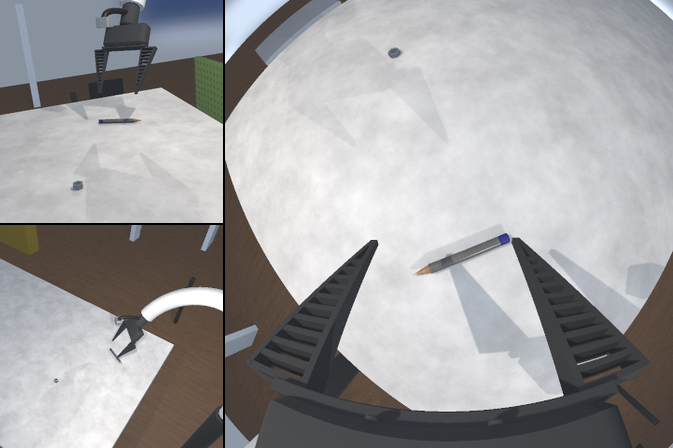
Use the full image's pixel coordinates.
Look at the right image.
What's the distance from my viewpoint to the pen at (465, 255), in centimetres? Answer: approx. 21.7 cm
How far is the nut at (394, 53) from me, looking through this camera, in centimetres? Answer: approx. 25.2 cm
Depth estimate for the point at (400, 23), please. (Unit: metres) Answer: approx. 0.259 m
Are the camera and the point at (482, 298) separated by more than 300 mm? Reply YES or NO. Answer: NO
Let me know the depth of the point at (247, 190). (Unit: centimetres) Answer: approx. 25.4 cm
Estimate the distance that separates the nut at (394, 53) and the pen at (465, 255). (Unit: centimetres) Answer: approx. 30.9 cm
